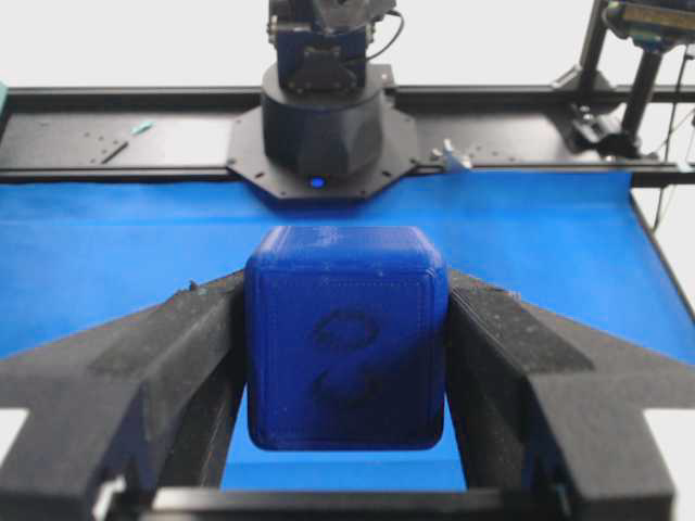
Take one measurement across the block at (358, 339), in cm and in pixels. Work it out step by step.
Actual size ≈ 3.9 cm
Edge pixels: (244, 339), (442, 339)
Apparent size = 442 − 244 = 198 px
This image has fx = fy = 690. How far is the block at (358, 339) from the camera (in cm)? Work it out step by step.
Depth = focal length × actual size ÷ apparent size = 690 × 3.9 ÷ 198 = 13.6 cm
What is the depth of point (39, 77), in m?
0.88
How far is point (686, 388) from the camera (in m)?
0.09
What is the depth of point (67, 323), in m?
0.57
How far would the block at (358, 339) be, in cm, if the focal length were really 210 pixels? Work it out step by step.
Depth = focal length × actual size ÷ apparent size = 210 × 3.9 ÷ 198 = 4.1 cm
